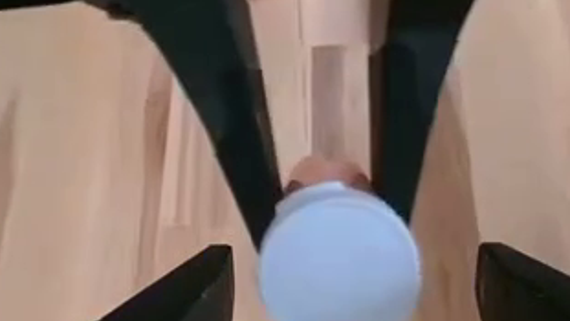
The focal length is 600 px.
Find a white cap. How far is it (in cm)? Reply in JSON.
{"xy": [338, 255], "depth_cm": 9.9}
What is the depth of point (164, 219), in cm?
33.1
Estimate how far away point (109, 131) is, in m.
0.357
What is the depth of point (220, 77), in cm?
12.3
